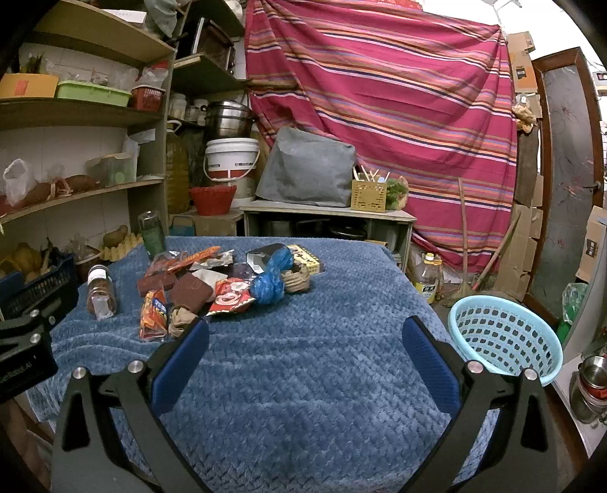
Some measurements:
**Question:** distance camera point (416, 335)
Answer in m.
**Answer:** 0.090 m

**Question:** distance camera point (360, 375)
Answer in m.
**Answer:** 0.223 m

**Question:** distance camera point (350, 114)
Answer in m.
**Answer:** 1.129 m

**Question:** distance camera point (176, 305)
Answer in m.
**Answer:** 0.322 m

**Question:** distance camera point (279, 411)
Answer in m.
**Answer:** 0.176 m

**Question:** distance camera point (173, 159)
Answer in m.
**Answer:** 0.950 m

